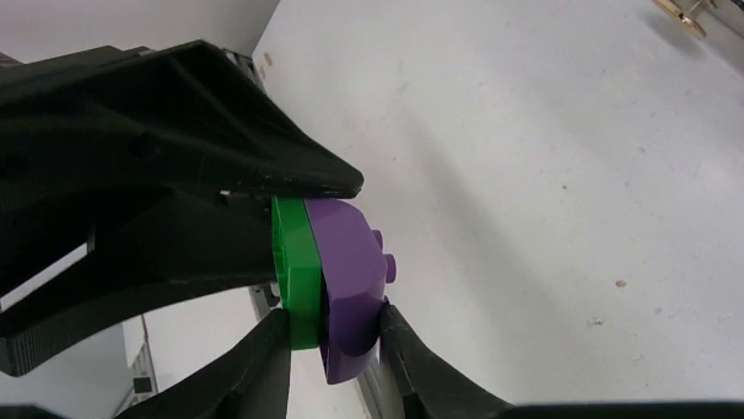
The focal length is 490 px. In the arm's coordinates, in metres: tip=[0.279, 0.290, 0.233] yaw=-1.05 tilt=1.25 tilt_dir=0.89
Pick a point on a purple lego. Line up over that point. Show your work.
Purple lego: at (355, 266)
Spot straight below the gripper: (336, 316)
Offset right in the image ≈ 0.015 m
Offset up in the image ≈ 0.013 m
Image right, in the arm's axes = (cos(yaw), sin(yaw)) = (cos(-1.05), sin(-1.05)) = (0.498, -0.867)
Image up, in the arm's axes = (-sin(yaw), cos(yaw)) = (0.867, 0.498)
Move = offset right * image right + offset up * image up = 0.015 * (0.498, -0.867) + 0.013 * (0.867, 0.498) = (0.019, -0.007) m
New position = tip + move = (0.279, 0.290) + (0.019, -0.007) = (0.298, 0.283) m
Length of the move = sqrt(0.019^2 + (-0.007)^2) = 0.02025 m
Lined up before the move (within 0.02 m)? 0.02025 >= 0.02, so no
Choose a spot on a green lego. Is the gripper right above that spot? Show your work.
Green lego: at (297, 262)
Spot straight below the gripper: (336, 316)
Offset right in the image ≈ 0.003 m
Offset up in the image ≈ 0.014 m
Image right, in the arm's axes = (cos(yaw), sin(yaw)) = (cos(-1.05), sin(-1.05)) = (0.498, -0.867)
Image up, in the arm's axes = (-sin(yaw), cos(yaw)) = (0.867, 0.498)
Move = offset right * image right + offset up * image up = 0.003 * (0.498, -0.867) + 0.014 * (0.867, 0.498) = (0.014, 0.004) m
New position = tip + move = (0.279, 0.290) + (0.014, 0.004) = (0.293, 0.294) m
Length of the move = sqrt(0.014^2 + 0.004^2) = 0.015 m
Lined up (within 0.02 m)? 0.015 < 0.02, so yes
